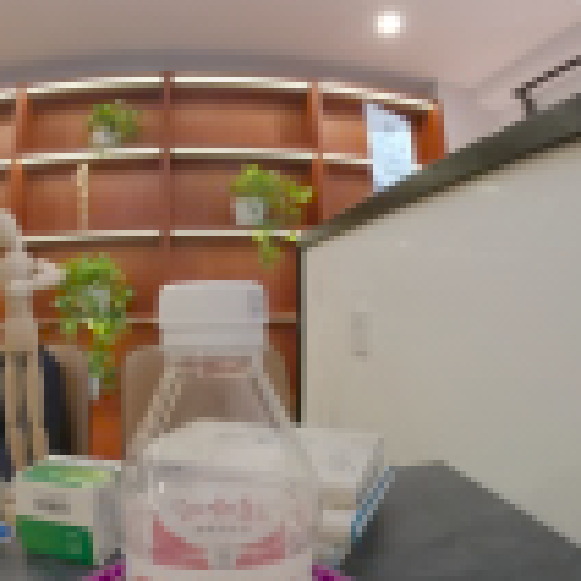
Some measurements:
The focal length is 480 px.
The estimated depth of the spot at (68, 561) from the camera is 0.33 m.
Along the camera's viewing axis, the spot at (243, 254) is 2.47 m out.
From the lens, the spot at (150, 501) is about 0.11 m away.
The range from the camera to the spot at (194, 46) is 2.29 m.
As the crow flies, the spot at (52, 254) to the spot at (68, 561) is 2.19 m.
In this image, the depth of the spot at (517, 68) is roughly 2.27 m.
